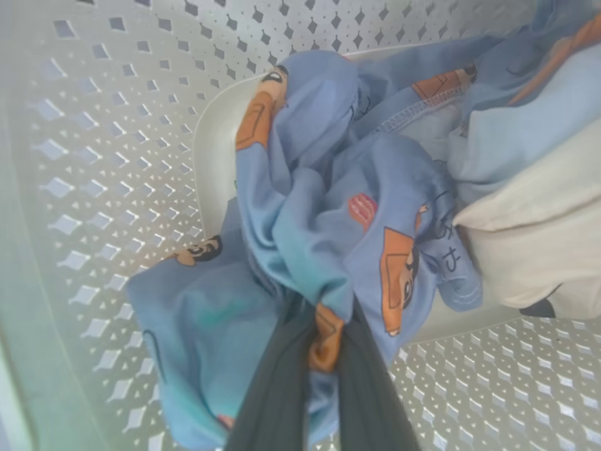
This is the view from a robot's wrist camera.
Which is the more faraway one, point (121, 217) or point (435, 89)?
point (435, 89)
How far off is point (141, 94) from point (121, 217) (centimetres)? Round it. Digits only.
6
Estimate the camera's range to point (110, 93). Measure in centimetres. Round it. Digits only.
13
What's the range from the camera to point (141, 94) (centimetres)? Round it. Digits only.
15
